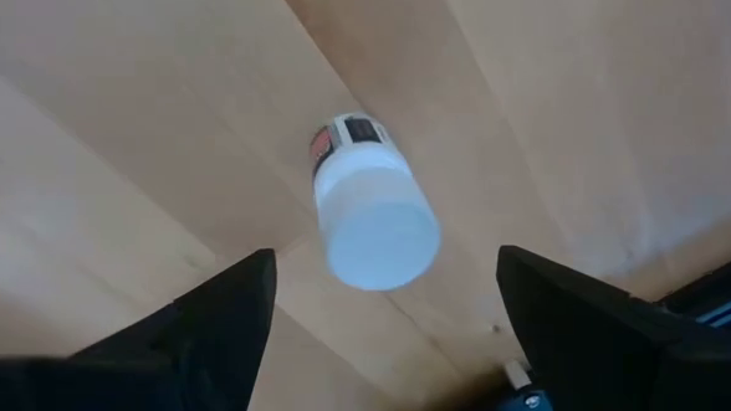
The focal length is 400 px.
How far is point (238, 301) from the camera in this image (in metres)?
0.079

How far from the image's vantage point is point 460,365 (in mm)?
258

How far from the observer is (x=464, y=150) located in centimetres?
17.8

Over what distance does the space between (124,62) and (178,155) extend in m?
0.038

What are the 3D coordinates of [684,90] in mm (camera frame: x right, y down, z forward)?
(144, -52, 182)

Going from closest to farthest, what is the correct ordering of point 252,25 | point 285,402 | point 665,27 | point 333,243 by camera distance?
point 333,243
point 252,25
point 665,27
point 285,402

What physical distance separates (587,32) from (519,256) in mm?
116

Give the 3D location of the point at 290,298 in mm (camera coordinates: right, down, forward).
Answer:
(-39, 47, 204)

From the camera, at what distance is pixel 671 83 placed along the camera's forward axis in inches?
7.08

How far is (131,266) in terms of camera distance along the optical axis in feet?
0.582

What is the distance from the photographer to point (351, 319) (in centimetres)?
22.0

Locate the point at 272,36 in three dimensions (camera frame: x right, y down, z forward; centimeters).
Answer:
(-3.3, -6.0, 14.0)

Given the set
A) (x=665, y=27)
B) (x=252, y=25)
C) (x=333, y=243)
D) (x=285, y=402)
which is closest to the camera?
(x=333, y=243)

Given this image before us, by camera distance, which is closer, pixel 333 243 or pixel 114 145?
pixel 333 243

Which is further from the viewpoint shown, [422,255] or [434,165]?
[434,165]

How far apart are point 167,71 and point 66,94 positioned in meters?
0.037

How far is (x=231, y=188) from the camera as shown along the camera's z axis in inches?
6.59

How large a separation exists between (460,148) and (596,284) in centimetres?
10.5

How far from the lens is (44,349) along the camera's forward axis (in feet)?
0.630

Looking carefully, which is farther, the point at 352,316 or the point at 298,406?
the point at 298,406

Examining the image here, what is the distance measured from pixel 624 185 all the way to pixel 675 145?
2.9 centimetres

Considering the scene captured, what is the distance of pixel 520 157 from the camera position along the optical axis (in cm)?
18.5

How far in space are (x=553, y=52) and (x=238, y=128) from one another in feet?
0.428
